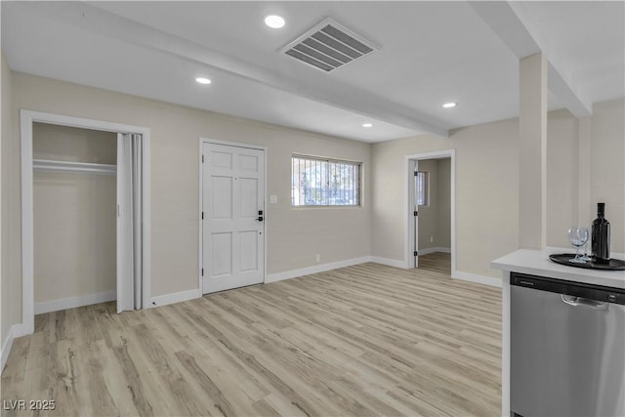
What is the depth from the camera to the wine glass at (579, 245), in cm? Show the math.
Edges: (578, 227), (578, 262)
Actual span across the view ≈ 19.7 cm
Span in the image = 262 - 227 = 35 px
Focal length ≈ 310 px
Distance = focal length · actual span / span in the image = 310 · 19.7 / 35 = 174.5 cm
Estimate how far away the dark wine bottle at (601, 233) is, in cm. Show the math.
Edges: (600, 202), (600, 263)
Actual span across the view ≈ 31.9 cm
Span in the image = 263 - 202 = 61 px
Distance = focal length · actual span / span in the image = 310 · 31.9 / 61 = 162.1 cm
